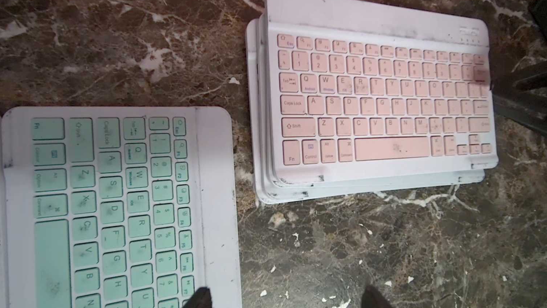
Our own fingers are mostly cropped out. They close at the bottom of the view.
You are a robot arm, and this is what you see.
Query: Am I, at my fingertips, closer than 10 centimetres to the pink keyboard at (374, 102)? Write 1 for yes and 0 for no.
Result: 0
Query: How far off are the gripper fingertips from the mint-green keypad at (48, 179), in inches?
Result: approximately 7.1 inches
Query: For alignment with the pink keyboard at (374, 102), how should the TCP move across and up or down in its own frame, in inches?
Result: right 3.2 inches, then up 1.2 inches
